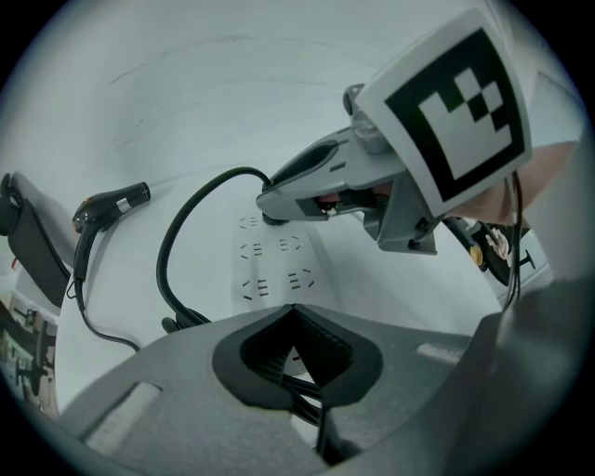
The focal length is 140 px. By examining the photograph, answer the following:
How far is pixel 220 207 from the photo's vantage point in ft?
0.739

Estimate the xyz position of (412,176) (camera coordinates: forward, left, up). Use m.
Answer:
(0.044, -0.046, 0.024)

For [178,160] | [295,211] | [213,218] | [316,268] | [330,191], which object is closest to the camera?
[330,191]

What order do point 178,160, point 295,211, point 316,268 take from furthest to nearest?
point 178,160
point 316,268
point 295,211

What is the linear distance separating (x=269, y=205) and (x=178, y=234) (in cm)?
17.2

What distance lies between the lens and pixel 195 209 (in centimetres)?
22.1

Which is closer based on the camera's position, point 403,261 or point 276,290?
point 276,290

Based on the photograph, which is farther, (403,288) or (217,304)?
(403,288)

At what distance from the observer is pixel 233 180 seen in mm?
283

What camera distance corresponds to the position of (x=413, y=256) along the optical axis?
18.6 centimetres

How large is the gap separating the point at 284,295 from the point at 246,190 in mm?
220

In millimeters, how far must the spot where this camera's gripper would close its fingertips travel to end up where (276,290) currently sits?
30

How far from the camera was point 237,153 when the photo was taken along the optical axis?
0.321 meters

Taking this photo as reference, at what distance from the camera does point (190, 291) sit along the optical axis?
0.439 ft

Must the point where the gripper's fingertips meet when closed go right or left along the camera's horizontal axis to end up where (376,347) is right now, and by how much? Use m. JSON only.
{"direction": "right", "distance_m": 0.028}

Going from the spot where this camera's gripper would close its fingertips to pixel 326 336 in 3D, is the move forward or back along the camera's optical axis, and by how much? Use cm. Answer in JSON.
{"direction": "back", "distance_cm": 4.3}

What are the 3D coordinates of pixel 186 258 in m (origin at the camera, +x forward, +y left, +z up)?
(0.159, 0.148, -0.030)

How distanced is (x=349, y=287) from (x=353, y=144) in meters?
0.143

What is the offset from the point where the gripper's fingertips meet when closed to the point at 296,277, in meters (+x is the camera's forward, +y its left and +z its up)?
(0.024, 0.009, 0.013)

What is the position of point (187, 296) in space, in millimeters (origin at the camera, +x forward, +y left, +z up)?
(130, 126, -69)

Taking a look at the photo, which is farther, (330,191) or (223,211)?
(223,211)

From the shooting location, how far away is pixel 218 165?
0.324 metres

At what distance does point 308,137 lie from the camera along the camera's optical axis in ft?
1.138

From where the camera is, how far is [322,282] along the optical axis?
5.20 inches

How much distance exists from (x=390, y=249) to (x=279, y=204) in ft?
0.372

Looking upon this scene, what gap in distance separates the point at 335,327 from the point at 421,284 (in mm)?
179

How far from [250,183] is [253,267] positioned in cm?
20.7
